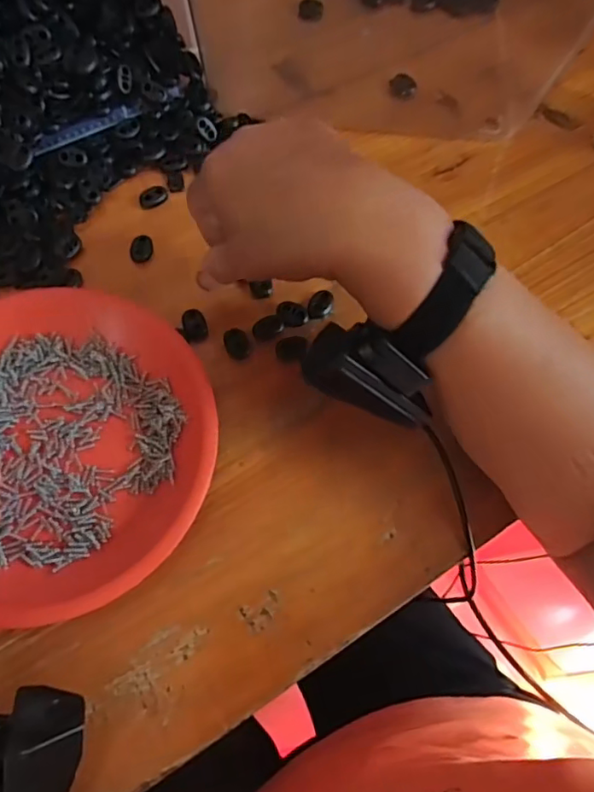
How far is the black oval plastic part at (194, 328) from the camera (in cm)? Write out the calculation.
Endpoints: (194, 308), (194, 343)
Actual span ≈ 2.4 cm
Apparent span = 343 − 308 = 35 px
Focal length ≈ 550 px
Distance from the camera = focal length × actual span ÷ apparent span = 550 × 2.4 ÷ 35 = 37.7 cm
